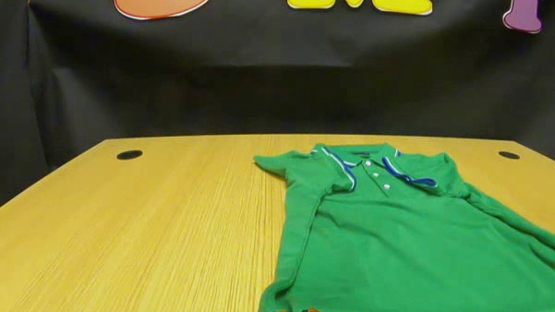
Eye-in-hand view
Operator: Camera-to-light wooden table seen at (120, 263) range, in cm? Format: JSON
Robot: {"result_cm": 23.8}
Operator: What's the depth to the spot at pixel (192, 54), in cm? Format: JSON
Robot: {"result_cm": 66.5}
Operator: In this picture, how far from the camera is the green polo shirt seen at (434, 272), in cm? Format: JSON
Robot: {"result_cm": 21.9}
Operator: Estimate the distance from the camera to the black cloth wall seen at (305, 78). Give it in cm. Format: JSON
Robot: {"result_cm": 68.0}
